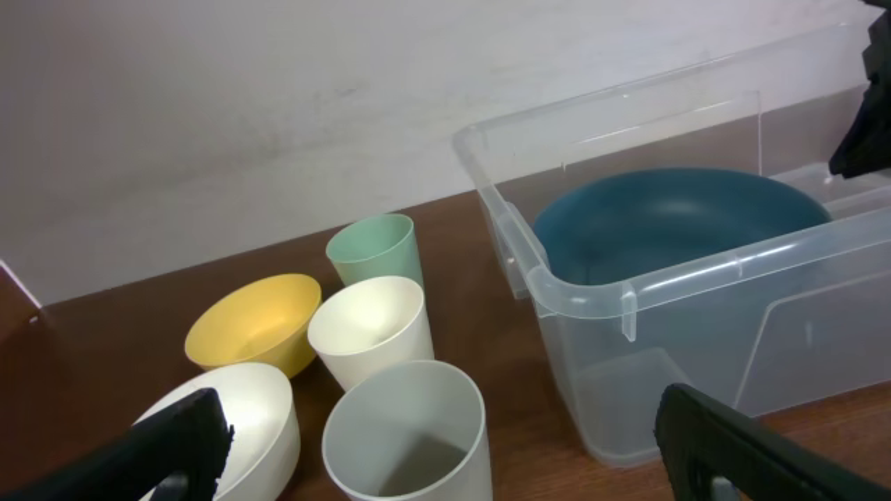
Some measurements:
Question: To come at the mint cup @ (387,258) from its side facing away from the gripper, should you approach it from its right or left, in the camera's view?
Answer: left

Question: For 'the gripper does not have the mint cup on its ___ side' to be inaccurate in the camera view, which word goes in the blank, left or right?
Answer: left

